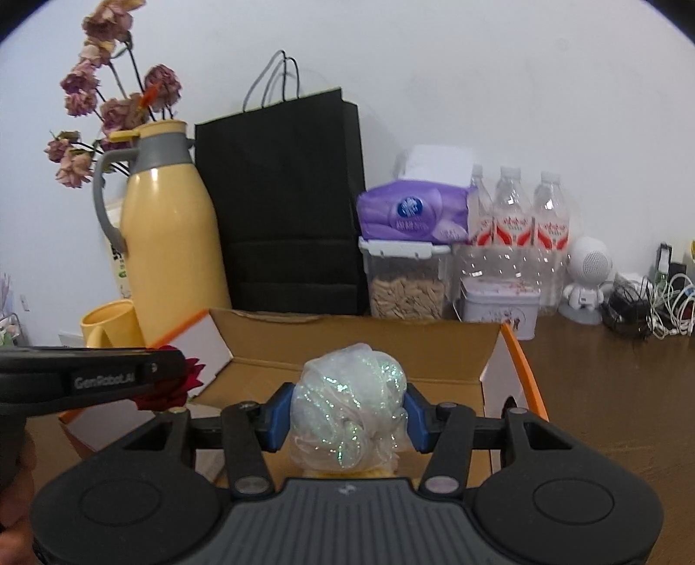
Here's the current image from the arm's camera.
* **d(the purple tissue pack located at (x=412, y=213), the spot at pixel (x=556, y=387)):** 10.1 in
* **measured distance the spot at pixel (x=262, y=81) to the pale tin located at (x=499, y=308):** 21.2 in
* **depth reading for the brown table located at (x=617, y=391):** 10.3 in
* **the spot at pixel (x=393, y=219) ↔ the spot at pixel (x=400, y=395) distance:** 11.4 in
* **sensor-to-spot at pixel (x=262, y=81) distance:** 17.8 in
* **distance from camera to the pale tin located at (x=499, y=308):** 15.1 in
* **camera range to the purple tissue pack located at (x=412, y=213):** 14.1 in
